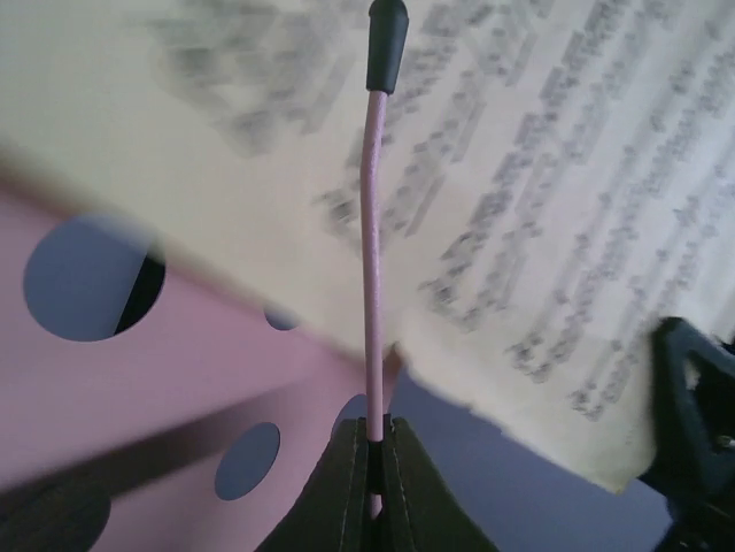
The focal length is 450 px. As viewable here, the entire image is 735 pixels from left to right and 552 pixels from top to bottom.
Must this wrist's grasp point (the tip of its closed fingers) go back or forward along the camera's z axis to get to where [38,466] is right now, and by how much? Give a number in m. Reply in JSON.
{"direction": "back", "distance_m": 0.027}

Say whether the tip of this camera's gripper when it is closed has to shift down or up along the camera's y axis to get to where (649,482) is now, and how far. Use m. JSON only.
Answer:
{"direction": "down", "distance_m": 0.068}

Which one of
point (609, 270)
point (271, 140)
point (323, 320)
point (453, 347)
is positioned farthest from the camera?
point (609, 270)

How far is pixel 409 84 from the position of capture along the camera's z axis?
113 millimetres

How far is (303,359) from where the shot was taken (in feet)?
0.371

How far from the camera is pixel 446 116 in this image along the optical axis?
122mm

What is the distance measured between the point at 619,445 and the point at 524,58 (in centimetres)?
17.0

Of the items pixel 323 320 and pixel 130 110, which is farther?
pixel 323 320

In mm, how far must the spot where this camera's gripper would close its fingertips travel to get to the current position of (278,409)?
29

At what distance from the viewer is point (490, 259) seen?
14.2cm

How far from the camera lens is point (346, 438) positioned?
3.14 inches

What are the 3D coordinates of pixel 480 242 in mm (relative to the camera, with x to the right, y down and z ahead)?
(33, -12, 138)

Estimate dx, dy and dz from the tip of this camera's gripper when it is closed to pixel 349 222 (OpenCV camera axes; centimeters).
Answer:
(-0.6, -4.8, 1.2)

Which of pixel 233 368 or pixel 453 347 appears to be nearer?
pixel 233 368

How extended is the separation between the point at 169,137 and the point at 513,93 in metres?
0.098

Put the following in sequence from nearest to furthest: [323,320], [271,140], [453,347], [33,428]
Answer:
[33,428]
[271,140]
[323,320]
[453,347]

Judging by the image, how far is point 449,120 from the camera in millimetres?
122

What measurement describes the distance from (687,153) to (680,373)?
0.093 m

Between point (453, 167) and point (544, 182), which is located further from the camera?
point (544, 182)

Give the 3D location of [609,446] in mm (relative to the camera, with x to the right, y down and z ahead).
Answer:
(105, 74, 198)

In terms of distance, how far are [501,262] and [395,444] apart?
0.086 meters

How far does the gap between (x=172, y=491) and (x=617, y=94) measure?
17.7 cm

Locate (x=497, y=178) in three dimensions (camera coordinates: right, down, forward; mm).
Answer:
(38, -31, 136)

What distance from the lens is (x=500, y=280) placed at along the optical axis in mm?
147

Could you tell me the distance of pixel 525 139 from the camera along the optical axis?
0.139 metres

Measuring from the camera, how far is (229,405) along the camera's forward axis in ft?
0.333
